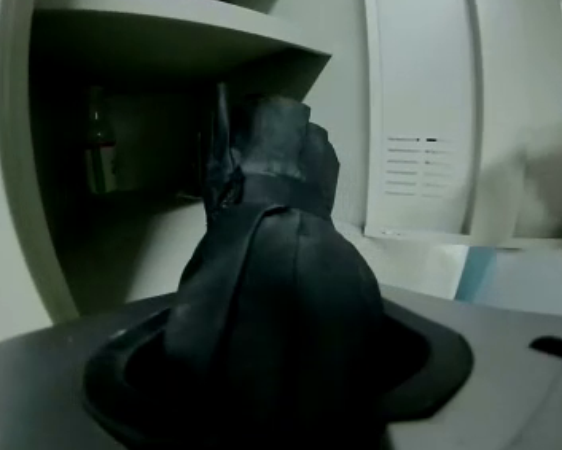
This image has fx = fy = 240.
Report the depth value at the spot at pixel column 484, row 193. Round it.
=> 19 cm
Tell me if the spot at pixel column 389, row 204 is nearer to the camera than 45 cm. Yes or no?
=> yes
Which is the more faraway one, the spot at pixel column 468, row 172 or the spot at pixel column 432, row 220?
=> the spot at pixel column 432, row 220
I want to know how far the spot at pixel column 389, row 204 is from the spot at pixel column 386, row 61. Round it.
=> 14 cm
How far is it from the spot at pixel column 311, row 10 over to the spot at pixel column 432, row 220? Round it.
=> 27 cm
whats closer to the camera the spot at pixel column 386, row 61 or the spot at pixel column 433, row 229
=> the spot at pixel column 386, row 61
